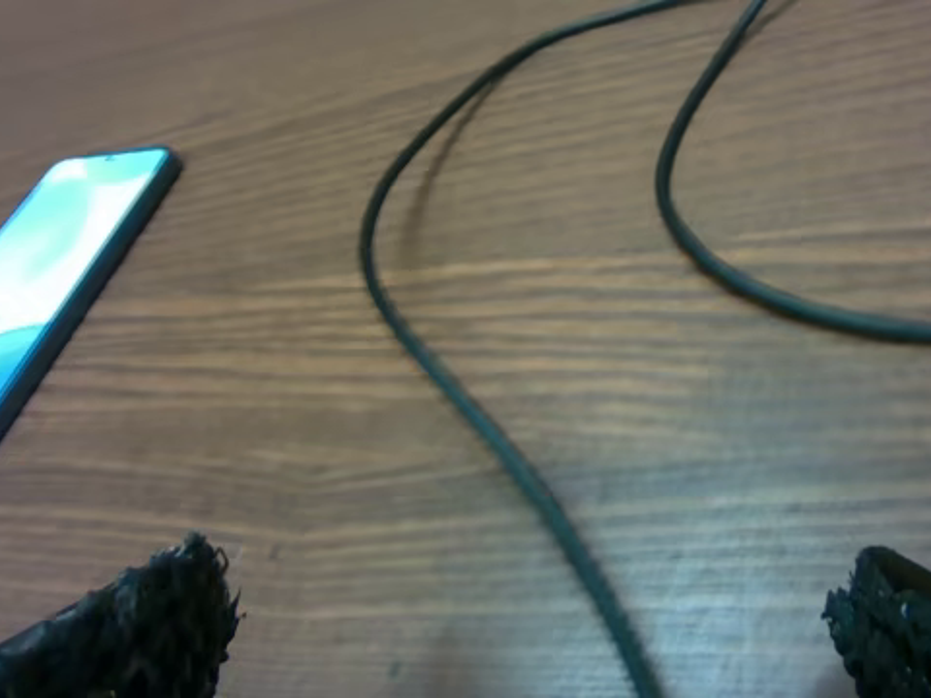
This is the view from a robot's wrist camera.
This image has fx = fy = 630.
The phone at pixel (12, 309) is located 268 millimeters from the end effector's fingertips.
